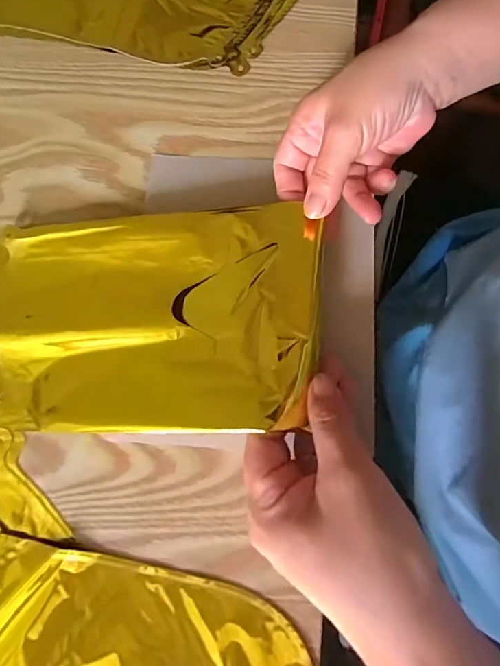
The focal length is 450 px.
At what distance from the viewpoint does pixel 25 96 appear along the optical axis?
1.116 ft

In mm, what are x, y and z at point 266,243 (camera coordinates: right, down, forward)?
(11, -61, 280)

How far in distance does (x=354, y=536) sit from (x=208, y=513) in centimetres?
11.7

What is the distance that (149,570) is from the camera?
12.27 inches

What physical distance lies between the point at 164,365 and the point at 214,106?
0.637 feet

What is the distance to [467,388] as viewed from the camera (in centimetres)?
32.2

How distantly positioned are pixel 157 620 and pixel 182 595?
0.02 m

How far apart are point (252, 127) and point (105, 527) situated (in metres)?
0.28

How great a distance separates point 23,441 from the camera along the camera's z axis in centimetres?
32.4

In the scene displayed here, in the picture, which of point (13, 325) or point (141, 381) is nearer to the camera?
point (141, 381)

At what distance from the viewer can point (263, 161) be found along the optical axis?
0.31 metres

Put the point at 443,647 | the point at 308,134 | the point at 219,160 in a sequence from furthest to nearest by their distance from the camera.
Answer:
the point at 219,160 → the point at 308,134 → the point at 443,647

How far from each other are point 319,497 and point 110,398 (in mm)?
137

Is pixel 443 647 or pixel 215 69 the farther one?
pixel 215 69

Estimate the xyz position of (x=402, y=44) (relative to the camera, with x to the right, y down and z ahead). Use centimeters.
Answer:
(8.4, -16.0, 20.9)

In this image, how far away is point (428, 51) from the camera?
0.678 ft

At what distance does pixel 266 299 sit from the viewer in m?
0.27

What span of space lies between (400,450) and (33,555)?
0.854 feet

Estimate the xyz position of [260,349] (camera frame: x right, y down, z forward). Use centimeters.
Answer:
(0.8, 0.3, 26.8)

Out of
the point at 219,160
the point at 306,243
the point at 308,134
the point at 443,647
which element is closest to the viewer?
the point at 443,647

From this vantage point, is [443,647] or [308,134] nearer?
[443,647]

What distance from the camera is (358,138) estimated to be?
229 mm

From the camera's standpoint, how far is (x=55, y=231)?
1.039 feet
